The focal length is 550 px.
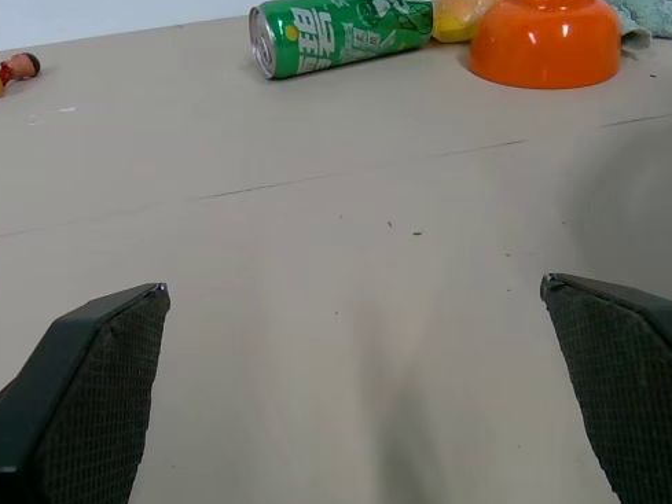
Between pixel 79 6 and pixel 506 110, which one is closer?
pixel 506 110

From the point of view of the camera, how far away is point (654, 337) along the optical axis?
71 mm

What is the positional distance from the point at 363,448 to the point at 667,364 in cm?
9.8

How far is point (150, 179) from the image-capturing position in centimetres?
30.2

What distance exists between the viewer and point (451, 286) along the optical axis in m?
0.211

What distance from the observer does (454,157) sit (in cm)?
30.4

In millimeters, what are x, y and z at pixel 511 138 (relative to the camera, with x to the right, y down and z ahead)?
(103, -67, 322)

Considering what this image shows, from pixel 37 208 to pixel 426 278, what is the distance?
20.9cm

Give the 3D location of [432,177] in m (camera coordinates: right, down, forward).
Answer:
(0.050, -0.039, 0.286)

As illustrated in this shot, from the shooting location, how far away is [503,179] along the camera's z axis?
0.283m

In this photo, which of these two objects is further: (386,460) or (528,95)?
(528,95)

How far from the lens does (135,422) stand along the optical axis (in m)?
0.081

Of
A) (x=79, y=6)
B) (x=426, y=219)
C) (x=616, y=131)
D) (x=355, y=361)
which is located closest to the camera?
(x=355, y=361)

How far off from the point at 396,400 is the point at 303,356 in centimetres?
3.6

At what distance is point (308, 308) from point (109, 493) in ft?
0.443

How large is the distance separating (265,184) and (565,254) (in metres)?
0.150

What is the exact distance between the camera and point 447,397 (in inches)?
6.51

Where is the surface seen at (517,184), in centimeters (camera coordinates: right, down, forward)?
(9.1, -3.4, 27.7)

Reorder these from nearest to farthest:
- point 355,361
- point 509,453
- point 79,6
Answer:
1. point 509,453
2. point 355,361
3. point 79,6

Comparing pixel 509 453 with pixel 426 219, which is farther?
pixel 426 219

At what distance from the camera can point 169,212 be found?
10.62 inches

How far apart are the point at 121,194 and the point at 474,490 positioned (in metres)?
0.232

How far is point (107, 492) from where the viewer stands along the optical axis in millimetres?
70
